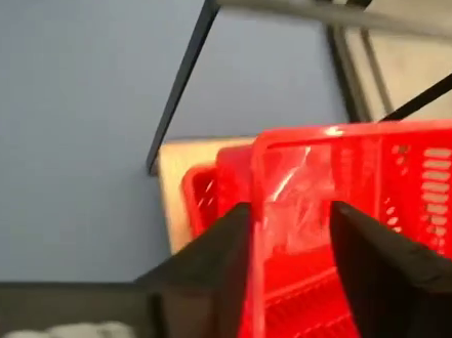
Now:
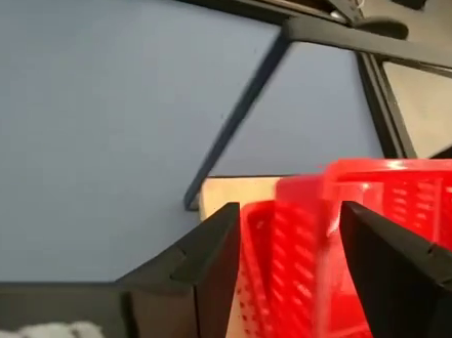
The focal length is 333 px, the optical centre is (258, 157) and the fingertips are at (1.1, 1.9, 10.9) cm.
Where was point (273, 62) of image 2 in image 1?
[204, 28]
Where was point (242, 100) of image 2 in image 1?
[182, 66]
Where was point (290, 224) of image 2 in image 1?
[230, 192]
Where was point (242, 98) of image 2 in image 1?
[182, 64]
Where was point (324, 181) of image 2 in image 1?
[254, 153]
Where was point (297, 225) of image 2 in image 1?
[236, 193]
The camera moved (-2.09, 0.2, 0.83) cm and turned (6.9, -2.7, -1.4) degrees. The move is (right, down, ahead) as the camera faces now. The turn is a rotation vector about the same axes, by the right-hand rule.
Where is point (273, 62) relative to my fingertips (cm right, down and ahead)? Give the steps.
Same point in image 1: (204, 28)
Lens distortion: small
With the camera's turn undone = (204, 28) rotated by (-6.9, 2.7, 1.4) degrees = (224, 72)
Parallax in x = 224 - 273 = -49 px
Pixels from centre = 224 - 258 = -34 px
Depth = (focal length · move right - pixels from centre · move ahead) / parallax = (333 · (-2.09) - (-34) · 0.83) / (-49) = (-695.97 - (-28.22)) / (-49) = -667.75 / (-49) = 13.6 cm
Right of the camera = (x - centre x) · depth / focal length = (273 - 258) · 13.6 / 333 = 0.6 cm
Down from the camera = (y - centre y) · depth / focal length = (62 - 157) · 13.6 / 333 = -3.9 cm
Offset = (right, down, depth) - fingertips = (0.6, -3.9, 13.6) - (1.1, 1.9, 10.9) = (-0.5, -5.8, 2.7) cm
Between the fingers? no
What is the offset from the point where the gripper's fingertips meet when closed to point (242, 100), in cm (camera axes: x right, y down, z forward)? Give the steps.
Same point in image 1: (182, 66)
Lens distortion: small
With the camera's turn undone = (182, 66) rotated by (-6.9, 2.7, 1.4) degrees = (202, 107)
Parallax in x = 202 - 242 = -40 px
Pixels from centre = 202 - 258 = -56 px
Depth = (focal length · move right - pixels from centre · move ahead) / parallax = (333 · (-2.09) - (-56) · 0.83) / (-40) = (-695.97 - (-46.48)) / (-40) = -649.49 / (-40) = 16.2 cm
Right of the camera = (x - centre x) · depth / focal length = (242 - 258) · 16.2 / 333 = -0.8 cm
Down from the camera = (y - centre y) · depth / focal length = (100 - 157) · 16.2 / 333 = -2.8 cm
Offset = (right, down, depth) - fingertips = (-0.8, -2.8, 16.2) - (1.1, 1.9, 10.9) = (-1.9, -4.7, 5.3) cm
Between the fingers? no
